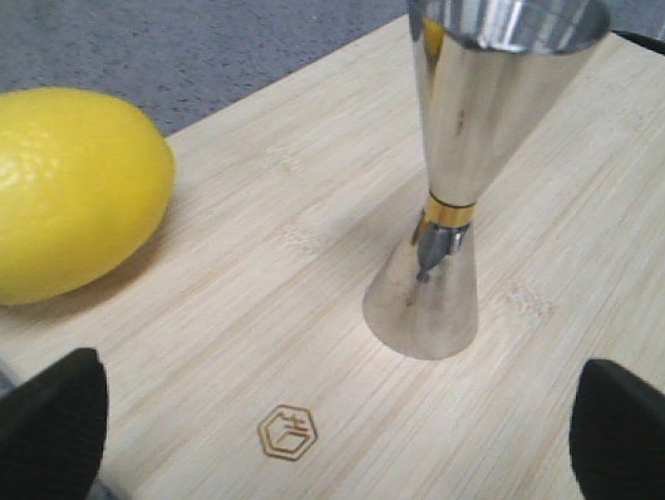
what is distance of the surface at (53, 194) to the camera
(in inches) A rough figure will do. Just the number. 7
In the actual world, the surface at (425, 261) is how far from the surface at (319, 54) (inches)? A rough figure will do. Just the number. 9
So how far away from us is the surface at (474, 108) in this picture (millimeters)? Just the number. 139
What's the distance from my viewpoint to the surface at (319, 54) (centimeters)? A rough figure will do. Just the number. 38
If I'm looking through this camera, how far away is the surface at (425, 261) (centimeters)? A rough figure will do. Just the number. 19
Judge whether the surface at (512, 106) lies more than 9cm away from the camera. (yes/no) Yes
